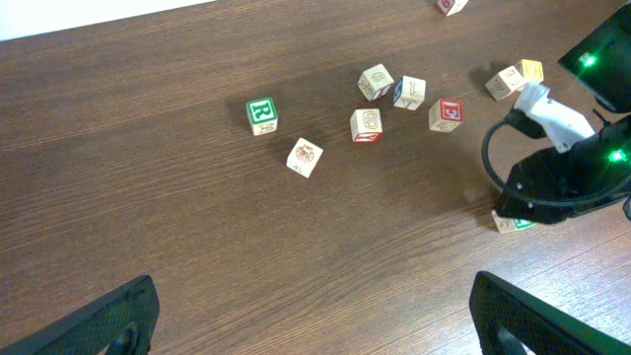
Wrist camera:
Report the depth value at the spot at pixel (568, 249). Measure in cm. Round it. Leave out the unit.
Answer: 40
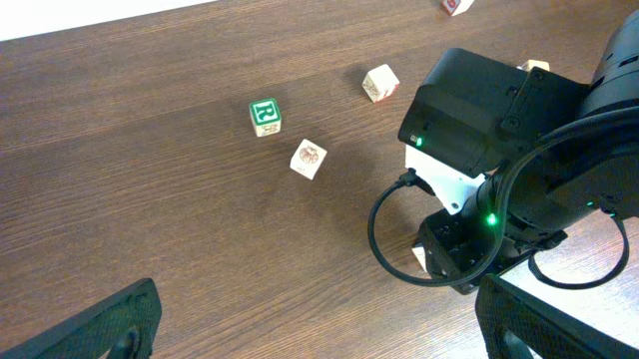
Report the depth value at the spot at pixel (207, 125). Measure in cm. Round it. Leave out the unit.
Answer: 38
